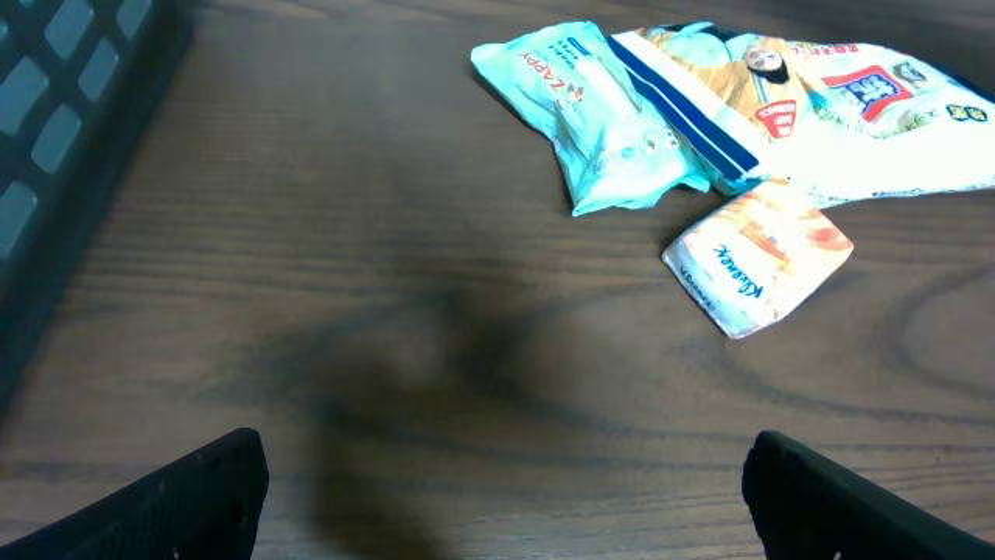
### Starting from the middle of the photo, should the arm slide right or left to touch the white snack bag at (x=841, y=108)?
Right.

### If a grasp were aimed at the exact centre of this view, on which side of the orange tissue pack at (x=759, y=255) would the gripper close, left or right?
Left.

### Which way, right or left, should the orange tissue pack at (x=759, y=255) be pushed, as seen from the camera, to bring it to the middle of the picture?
Left.

